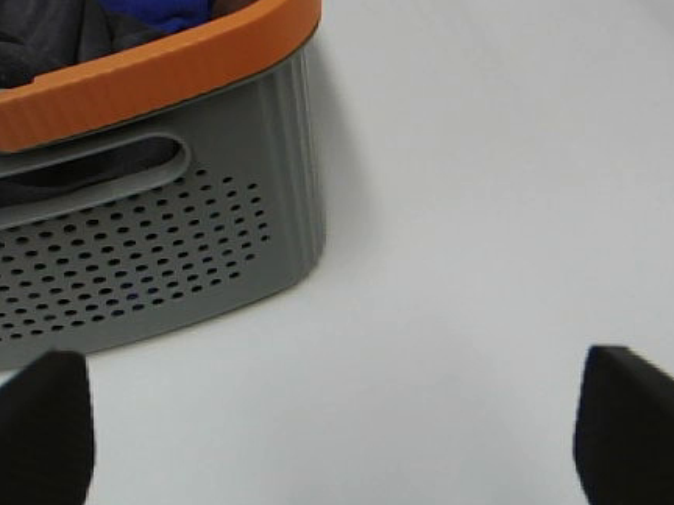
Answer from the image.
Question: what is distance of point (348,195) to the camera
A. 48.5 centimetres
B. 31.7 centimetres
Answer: A

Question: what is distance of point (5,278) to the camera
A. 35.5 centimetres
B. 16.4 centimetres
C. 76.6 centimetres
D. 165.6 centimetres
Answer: A

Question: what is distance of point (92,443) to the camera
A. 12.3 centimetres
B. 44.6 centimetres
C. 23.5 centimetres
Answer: A

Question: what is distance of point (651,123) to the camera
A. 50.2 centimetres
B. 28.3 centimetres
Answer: A

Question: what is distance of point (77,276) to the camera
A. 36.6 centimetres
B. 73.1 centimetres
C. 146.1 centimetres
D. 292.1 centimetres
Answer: A

